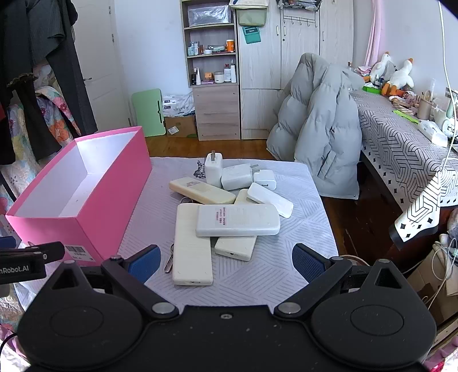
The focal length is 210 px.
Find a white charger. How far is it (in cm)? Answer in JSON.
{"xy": [264, 177], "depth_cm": 41.0}
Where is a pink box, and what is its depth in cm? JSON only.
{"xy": [86, 202], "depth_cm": 23.5}
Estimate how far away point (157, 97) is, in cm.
223.7
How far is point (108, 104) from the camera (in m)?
1.869
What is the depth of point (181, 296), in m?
0.254
